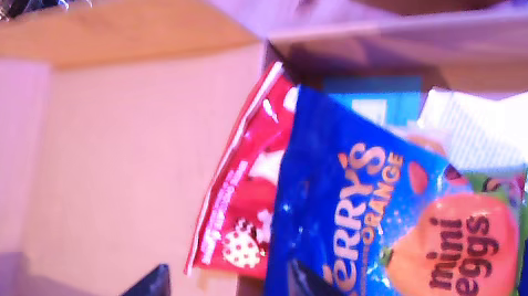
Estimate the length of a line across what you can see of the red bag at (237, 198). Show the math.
Physical size ≈ 10.5 cm
Edge pixels: (225, 270), (259, 82)
Size in the image = √((259 - 225)² + (270 - 82)²) = 191 px
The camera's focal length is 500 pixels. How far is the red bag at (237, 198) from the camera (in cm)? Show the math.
Depth = focal length · physical size / size in the image = 500 · 10.5 / 191 = 27.5 cm
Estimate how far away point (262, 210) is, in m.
0.26
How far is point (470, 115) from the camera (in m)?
0.29
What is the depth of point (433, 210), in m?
0.25
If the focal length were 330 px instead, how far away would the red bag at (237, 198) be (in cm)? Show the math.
Depth = focal length · physical size / size in the image = 330 · 10.5 / 191 = 18.1 cm
